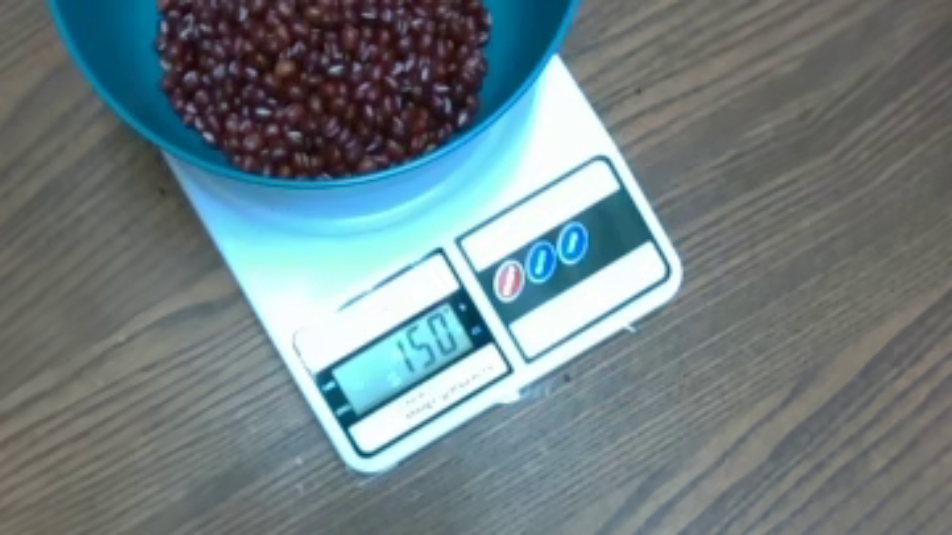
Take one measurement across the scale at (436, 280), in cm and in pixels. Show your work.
Physical size ≈ 15.3 cm
Edges: (264, 324), (605, 129)
Apparent size = √((605 − 264)² + (324 − 129)²) = 393 px
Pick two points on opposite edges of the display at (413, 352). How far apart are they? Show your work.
Physical size ≈ 5.1 cm
Edges: (346, 393), (459, 325)
Apparent size = √((459 − 346)² + (393 − 325)²) = 132 px
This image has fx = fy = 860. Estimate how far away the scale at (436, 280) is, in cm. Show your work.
Distance from the camera = focal length × physical size / apparent size = 860 × 15.3 / 393 = 33.5 cm
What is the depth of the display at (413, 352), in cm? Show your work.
Distance from the camera = focal length × physical size / apparent size = 860 × 5.1 / 132 = 33.2 cm
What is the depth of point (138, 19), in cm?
30.5
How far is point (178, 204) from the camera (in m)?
0.355
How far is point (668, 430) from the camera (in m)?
0.345
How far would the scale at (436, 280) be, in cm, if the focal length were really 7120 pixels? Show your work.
Distance from the camera = focal length × physical size / apparent size = 7120 × 15.3 / 393 = 277.2 cm
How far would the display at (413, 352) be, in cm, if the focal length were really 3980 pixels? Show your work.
Distance from the camera = focal length × physical size / apparent size = 3980 × 5.1 / 132 = 153.8 cm
